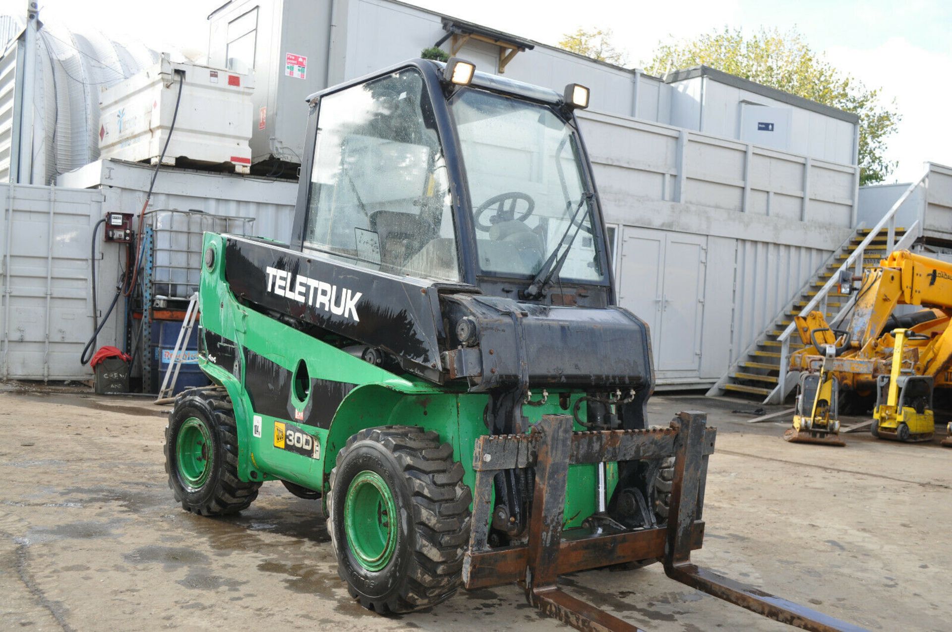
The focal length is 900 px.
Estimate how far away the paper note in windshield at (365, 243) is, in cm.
434.8
